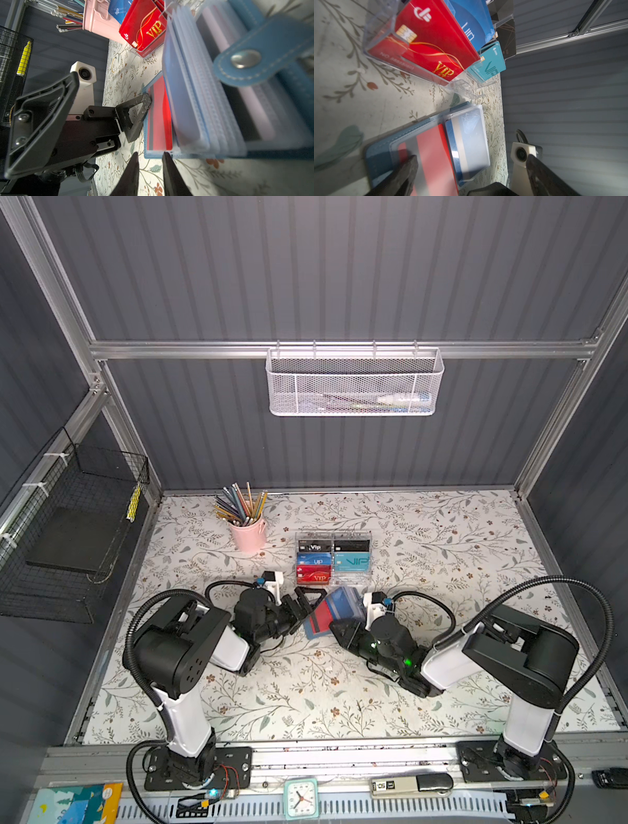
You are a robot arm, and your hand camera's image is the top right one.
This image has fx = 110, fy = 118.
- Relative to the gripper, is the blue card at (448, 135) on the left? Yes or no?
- Yes.
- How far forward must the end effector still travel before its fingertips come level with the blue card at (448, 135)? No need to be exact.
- About 4 cm.
